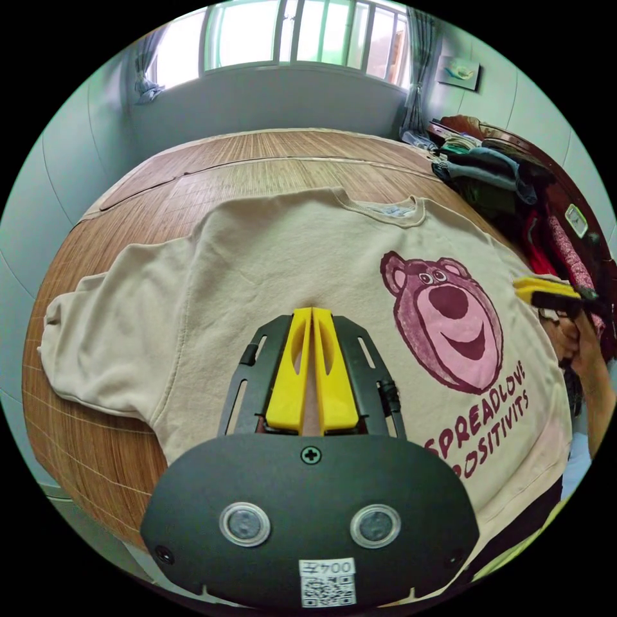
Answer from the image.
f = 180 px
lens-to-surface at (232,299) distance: 178 mm.
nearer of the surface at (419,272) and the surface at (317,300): The surface at (317,300).
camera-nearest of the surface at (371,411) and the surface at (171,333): The surface at (371,411).
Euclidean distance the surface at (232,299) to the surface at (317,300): 89 mm.
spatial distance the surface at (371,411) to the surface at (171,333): 189 mm.
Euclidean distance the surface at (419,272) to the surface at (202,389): 291 mm.
